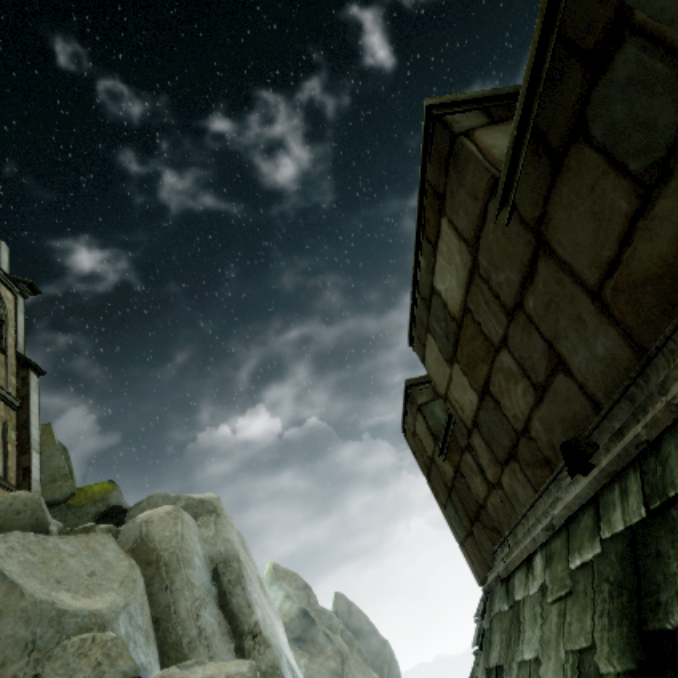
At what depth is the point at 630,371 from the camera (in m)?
2.01

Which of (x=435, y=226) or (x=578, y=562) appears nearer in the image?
(x=578, y=562)

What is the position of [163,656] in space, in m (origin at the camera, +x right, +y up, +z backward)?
(-4.63, -8.43, -15.41)

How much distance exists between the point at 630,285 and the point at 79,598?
14.1 metres

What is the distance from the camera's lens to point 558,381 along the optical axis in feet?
8.45

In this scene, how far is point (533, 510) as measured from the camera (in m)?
3.47

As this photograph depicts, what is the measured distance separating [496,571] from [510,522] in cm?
59

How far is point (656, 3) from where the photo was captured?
50.1 inches

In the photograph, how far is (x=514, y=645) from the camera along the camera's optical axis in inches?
133

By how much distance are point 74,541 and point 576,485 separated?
1522cm

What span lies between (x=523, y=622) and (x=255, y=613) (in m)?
17.2

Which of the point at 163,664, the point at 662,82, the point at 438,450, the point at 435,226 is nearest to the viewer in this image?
the point at 662,82

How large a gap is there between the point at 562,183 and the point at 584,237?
0.24 m

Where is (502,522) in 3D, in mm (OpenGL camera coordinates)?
(1352, -1444, -4269)

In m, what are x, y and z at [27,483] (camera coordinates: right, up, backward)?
(-10.92, -4.93, -19.77)

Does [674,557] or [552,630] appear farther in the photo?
[552,630]

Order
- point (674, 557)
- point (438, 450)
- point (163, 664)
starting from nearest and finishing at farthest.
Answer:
point (674, 557)
point (438, 450)
point (163, 664)

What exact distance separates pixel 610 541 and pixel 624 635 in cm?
32

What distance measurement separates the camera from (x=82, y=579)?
13.6m

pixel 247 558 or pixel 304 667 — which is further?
pixel 304 667

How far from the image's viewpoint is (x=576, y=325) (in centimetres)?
225

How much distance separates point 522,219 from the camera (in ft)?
7.72

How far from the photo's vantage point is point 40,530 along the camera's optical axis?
1464 centimetres
